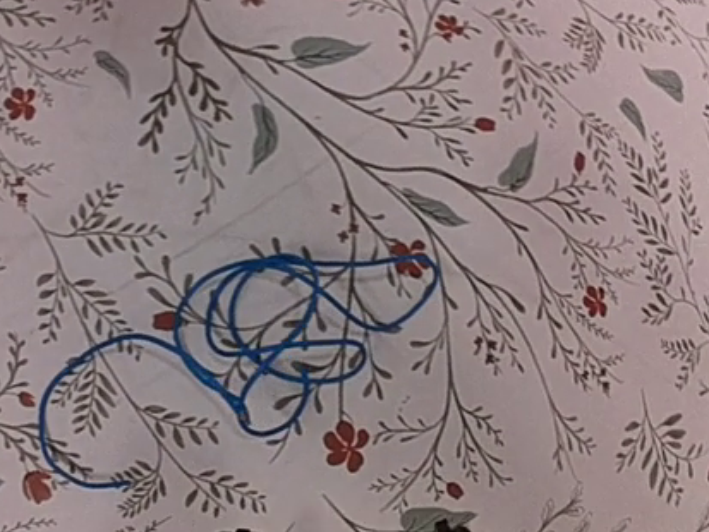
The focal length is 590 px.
Checking: how far is the surface at (129, 345) from my camera right now (cm)? Digits only.
19.5
how far away is the surface at (339, 83) from the camera in this shot
Use cm. Digits only.
22.6
Tell me the distance from the viewpoint to the surface at (121, 498). Use cm. Digits only.
18.8
What is the Euclidean distance between the surface at (363, 210) and the surface at (339, 83) (cm)? Digits only.
5.3
I need the actual distance from the surface at (285, 253) to the surface at (121, 498), not the on-screen one. Use cm. Digits only.
10.9
Distance of the surface at (363, 210) from camera < 10 centimeters? Reply YES or NO.
NO
the depth at the surface at (472, 381) (cm)? Digits only.
22.7
